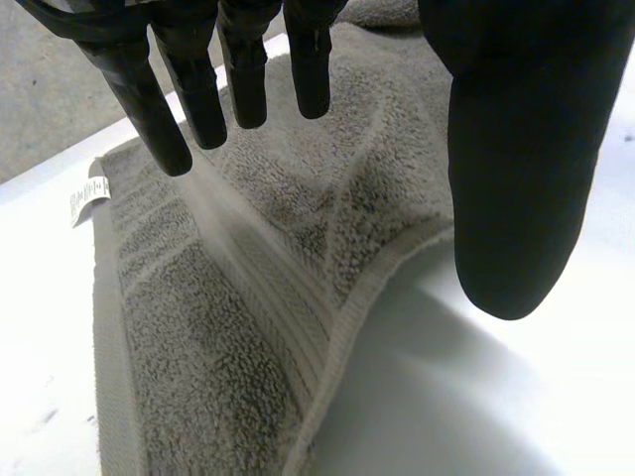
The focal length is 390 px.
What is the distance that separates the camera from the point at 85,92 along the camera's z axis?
619 millimetres

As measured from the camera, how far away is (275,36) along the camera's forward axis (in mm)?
737

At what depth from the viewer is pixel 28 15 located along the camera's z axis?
0.551m

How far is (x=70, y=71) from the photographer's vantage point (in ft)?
1.967

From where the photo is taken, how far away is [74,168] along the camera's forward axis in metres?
0.562

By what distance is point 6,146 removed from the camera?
0.593 m

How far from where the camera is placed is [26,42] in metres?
0.560

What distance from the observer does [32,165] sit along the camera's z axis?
615 mm
